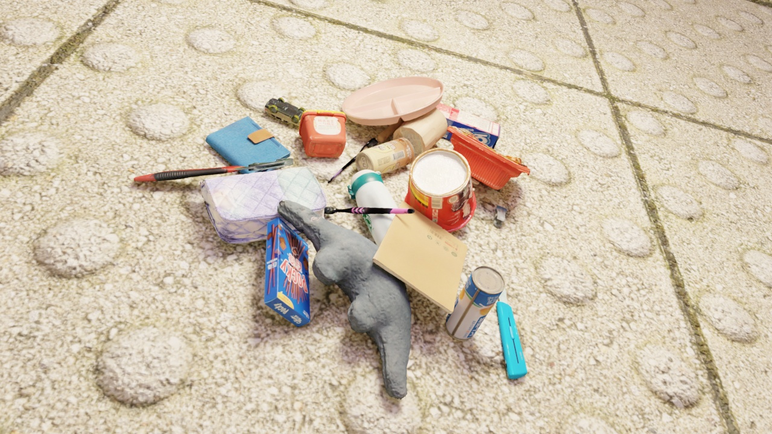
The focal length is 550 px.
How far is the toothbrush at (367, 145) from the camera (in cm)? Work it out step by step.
Opposite edges: (328, 180), (377, 140)
Actual size parallel to the image plane: about 13.0 cm
Apparent size = sqrt((377 - 328)^2 + (180 - 140)^2) = 63 px
Distance from the camera = focal length * actual size / apparent size = 550 * 13.0 / 63 = 113.5 cm
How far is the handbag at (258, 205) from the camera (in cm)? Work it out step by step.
Opposite edges: (207, 213), (325, 198)
Actual size parallel to the image plane: about 20.4 cm
Apparent size = sqrt((325 - 207)^2 + (213 - 198)^2) = 119 px
Distance from the camera = focal length * actual size / apparent size = 550 * 20.4 / 119 = 94.3 cm
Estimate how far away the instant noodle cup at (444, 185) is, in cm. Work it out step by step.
Opposite edges: (447, 149), (447, 231)
Actual size parallel to the image plane: about 15.3 cm
Apparent size = 231 - 149 = 82 px
Distance from the camera = focal length * actual size / apparent size = 550 * 15.3 / 82 = 102.6 cm
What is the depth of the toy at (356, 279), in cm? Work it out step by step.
Opposite edges: (284, 201), (404, 396)
Actual size parallel to the image plane: about 35.7 cm
Apparent size = sqrt((404 - 284)^2 + (396 - 201)^2) = 229 px
Distance from the camera = focal length * actual size / apparent size = 550 * 35.7 / 229 = 85.7 cm
